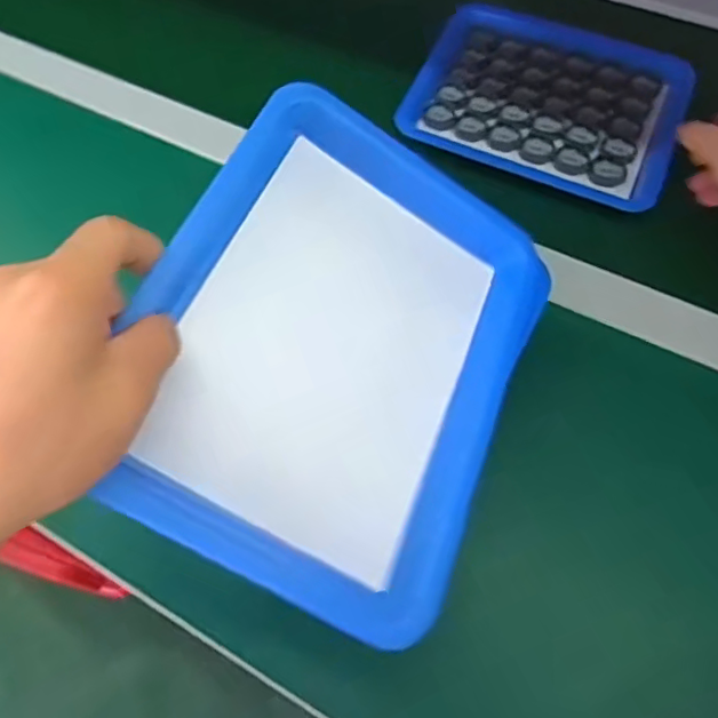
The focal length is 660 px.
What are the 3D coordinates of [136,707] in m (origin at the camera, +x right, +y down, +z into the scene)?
(-0.331, 0.495, 1.087)

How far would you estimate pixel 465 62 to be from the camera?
56.3 cm

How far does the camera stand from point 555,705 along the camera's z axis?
439mm

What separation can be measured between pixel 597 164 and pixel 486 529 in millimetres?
298

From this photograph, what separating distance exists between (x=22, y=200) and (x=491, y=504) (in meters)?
0.607

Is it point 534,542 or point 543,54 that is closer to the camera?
point 534,542

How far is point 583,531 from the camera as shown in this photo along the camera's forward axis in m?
0.450

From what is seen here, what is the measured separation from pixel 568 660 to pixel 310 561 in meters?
0.227

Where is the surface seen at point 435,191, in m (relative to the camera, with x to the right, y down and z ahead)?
(0.043, -0.097, 0.357)

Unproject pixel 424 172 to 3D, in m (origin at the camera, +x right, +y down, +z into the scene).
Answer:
(0.036, -0.106, 0.351)

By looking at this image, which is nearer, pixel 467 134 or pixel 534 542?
pixel 534 542

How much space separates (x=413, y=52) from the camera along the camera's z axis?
2.182 ft

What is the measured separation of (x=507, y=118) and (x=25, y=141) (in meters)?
0.509

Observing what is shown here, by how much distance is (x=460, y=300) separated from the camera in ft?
1.212

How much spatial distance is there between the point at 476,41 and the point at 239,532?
19.41 inches

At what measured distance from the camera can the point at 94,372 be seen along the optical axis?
224 millimetres

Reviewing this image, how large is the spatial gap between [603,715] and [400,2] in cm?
63.9

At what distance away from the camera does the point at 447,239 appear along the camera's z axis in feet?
1.213

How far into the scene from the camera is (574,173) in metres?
0.519

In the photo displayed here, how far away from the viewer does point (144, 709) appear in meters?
1.086
